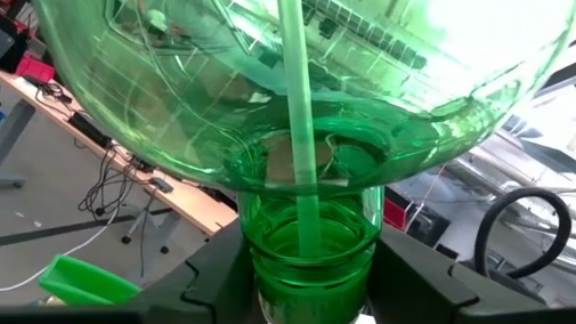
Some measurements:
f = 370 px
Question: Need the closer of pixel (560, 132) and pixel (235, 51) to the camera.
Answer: Pixel (235, 51).

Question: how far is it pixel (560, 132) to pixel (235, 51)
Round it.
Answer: 169 in.

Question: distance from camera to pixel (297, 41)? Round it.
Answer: 3 in.

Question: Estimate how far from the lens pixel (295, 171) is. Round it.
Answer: 3 in.

